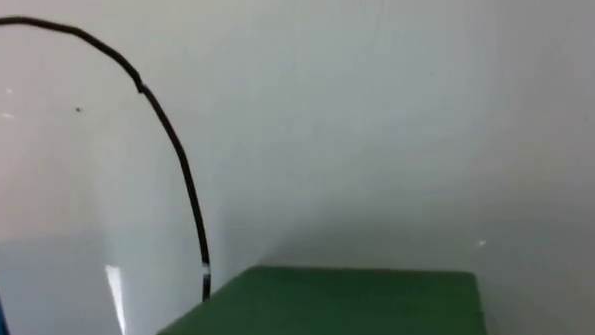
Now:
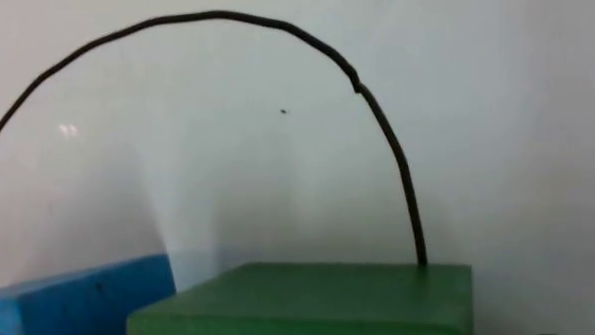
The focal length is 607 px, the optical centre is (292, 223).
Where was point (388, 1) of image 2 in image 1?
[162, 9]
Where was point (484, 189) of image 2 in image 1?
[250, 181]
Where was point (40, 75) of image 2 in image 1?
out of view
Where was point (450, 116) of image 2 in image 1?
[220, 115]
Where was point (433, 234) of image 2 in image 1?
[211, 222]
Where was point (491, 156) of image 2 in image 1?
[255, 151]
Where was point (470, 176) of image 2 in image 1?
[239, 169]
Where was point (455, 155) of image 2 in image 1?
[225, 150]
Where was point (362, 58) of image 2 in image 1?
[143, 61]
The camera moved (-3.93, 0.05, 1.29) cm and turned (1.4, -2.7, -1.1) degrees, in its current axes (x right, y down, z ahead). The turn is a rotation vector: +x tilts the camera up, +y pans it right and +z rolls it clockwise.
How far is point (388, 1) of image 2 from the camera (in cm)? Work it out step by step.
Match in image 1: (162, 9)
Lens distortion: small
Without the rotation = (162, 9) rotated by (-1.4, 2.7, 1.1) degrees = (196, 25)
Parallax in x = 196 - 388 = -192 px
Pixels from centre = 196 - 292 = -96 px
Depth = (focal length × move right - pixels from centre × move ahead) / parallax = (607 × (-3.93) - (-96) × 1.29) / (-192) = (-2385.51 - (-123.84)) / (-192) = -2261.67 / (-192) = 11.8 cm
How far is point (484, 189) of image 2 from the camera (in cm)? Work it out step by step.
Match in image 1: (250, 181)
Lens distortion: small
Without the rotation = (250, 181) rotated by (-1.4, 2.7, 1.1) degrees = (279, 195)
Parallax in x = 279 - 484 = -205 px
Pixels from centre = 279 - 292 = -13 px
Depth = (focal length × move right - pixels from centre × move ahead) / parallax = (607 × (-3.93) - (-13) × 1.29) / (-205) = (-2385.51 - (-16.77)) / (-205) = -2368.74 / (-205) = 11.6 cm
